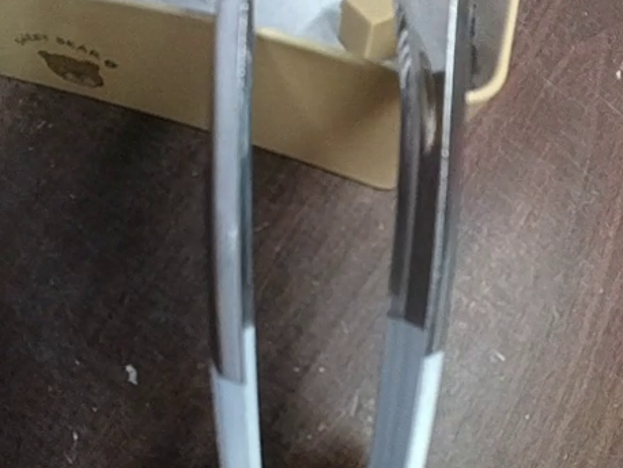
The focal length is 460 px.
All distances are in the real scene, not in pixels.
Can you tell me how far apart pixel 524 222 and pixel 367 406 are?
0.227 ft

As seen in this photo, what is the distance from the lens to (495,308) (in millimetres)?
118

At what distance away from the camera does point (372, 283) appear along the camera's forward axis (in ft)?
0.381

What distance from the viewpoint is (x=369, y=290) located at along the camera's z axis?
0.380ft

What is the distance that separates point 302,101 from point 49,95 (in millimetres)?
83

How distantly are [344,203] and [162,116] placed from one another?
5.5 centimetres

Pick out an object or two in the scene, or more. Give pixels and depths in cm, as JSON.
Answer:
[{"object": "cream cube", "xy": [366, 21], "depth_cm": 10.8}]

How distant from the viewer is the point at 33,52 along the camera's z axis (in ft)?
0.319

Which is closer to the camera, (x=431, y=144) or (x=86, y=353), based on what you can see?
(x=431, y=144)

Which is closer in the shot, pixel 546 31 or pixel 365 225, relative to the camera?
pixel 365 225

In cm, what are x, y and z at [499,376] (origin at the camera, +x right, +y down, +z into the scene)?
(5.2, 3.8, 11.4)

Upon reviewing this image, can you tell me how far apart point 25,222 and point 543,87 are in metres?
0.165

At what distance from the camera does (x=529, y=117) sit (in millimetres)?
133

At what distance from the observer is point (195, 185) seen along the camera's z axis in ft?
0.383

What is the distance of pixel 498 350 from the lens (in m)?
0.116

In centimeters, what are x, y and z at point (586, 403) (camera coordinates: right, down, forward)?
(8.4, 5.0, 11.5)

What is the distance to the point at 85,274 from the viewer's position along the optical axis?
0.109 m
